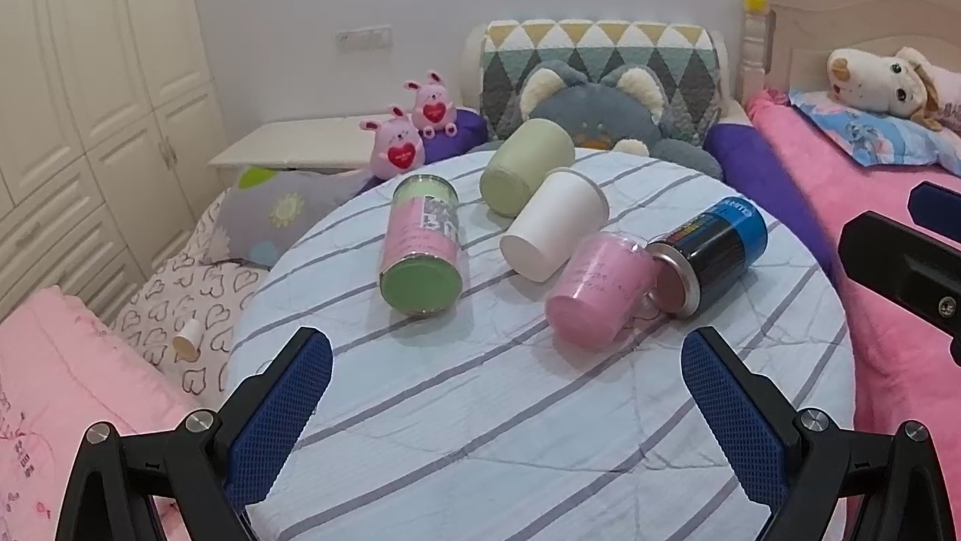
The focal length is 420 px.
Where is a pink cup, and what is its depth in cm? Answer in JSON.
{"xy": [606, 282], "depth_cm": 28.0}
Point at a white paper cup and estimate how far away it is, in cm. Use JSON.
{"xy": [568, 207], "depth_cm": 35.8}
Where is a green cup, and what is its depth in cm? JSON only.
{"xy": [541, 145], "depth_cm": 45.4}
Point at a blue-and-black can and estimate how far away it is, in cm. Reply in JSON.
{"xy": [702, 257], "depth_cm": 28.4}
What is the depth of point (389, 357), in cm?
30.0
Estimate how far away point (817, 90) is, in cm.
101.4
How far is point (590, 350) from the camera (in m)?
0.292
